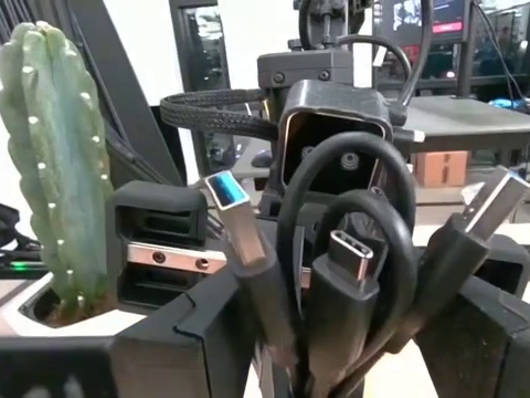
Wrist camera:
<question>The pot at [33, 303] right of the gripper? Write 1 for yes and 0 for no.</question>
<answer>0</answer>
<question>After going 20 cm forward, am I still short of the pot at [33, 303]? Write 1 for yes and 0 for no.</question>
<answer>0</answer>
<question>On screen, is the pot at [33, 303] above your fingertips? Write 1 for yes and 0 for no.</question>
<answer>0</answer>
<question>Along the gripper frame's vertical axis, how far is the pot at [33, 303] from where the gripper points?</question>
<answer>down: 13.9 cm</answer>
